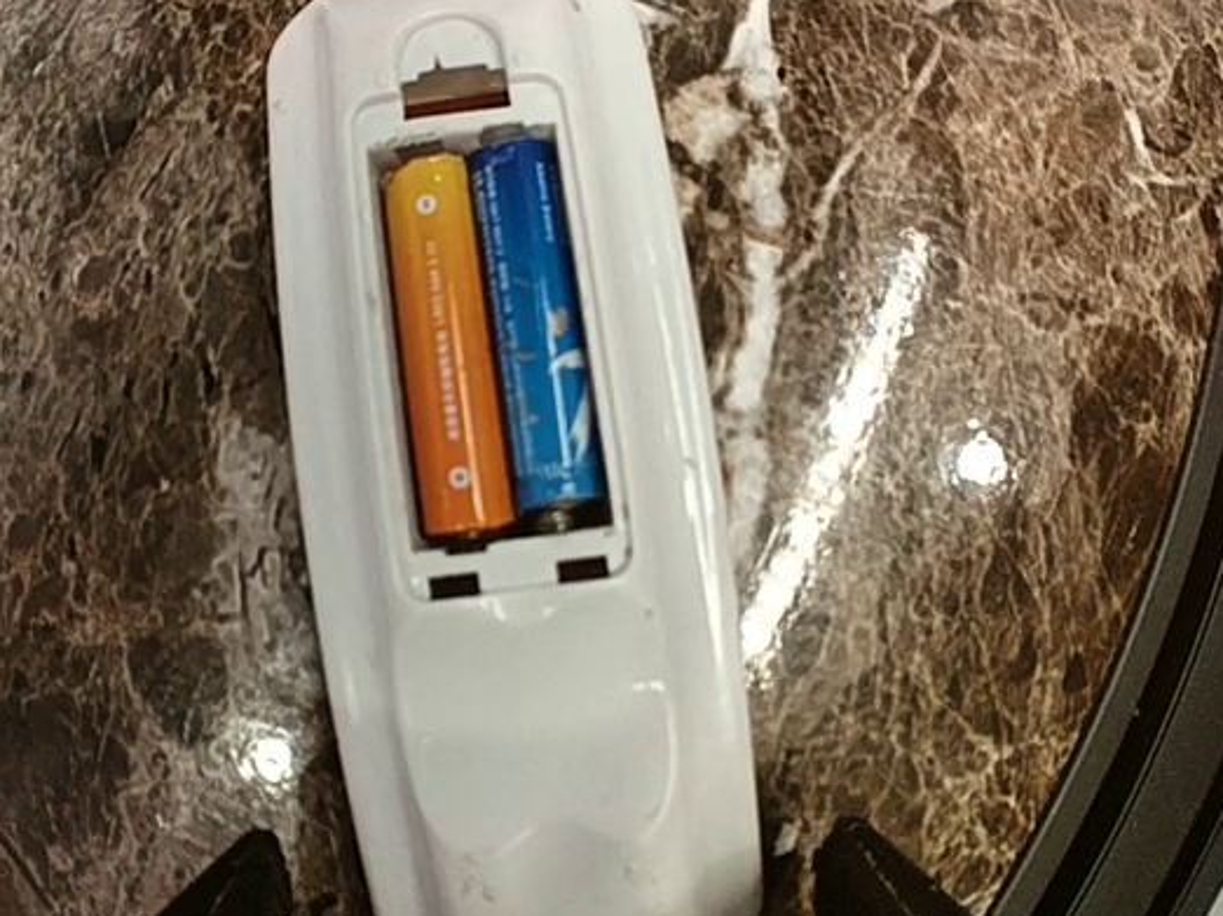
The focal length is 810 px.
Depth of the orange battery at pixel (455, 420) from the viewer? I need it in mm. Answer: Looks like 86 mm.
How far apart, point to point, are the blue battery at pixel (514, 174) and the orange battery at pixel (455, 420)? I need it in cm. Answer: Looks like 3 cm.
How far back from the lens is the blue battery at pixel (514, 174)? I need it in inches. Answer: Approximately 3 in.
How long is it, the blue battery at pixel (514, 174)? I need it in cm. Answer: 4 cm or so.
